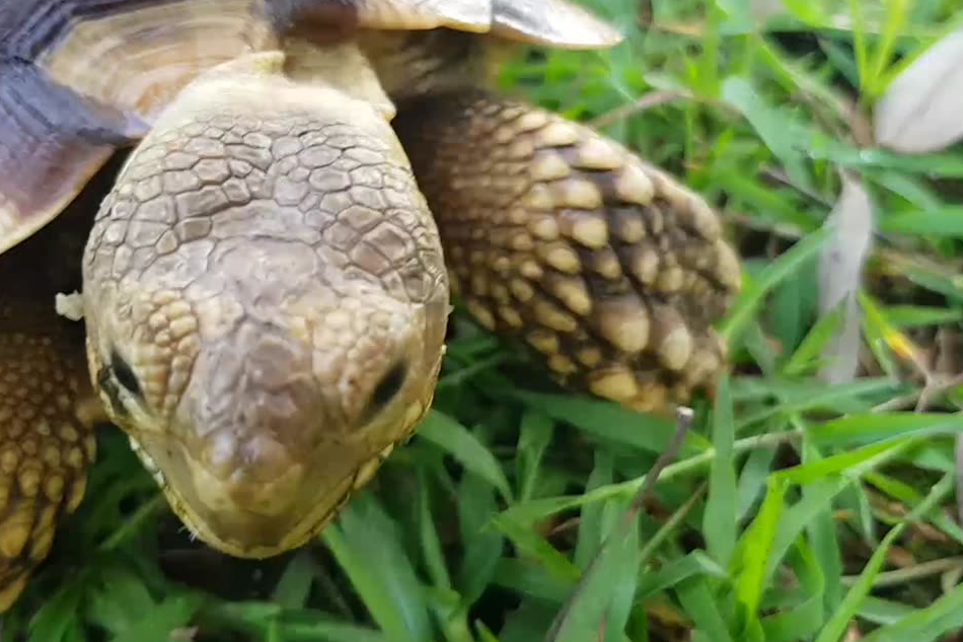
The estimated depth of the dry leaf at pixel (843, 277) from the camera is 30.4 cm.
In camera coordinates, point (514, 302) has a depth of 27.8 cm.
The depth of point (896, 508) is 27.6 cm.
